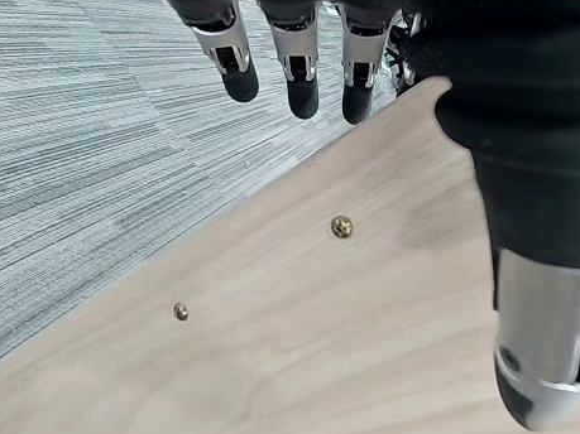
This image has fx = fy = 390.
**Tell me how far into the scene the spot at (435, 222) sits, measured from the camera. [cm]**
12.2

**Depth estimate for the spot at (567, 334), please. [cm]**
6.4

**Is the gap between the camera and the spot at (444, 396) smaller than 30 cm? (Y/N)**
Y.

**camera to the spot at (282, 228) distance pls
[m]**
0.158

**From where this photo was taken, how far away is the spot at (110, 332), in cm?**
23.0

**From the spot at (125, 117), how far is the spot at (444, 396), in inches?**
42.8

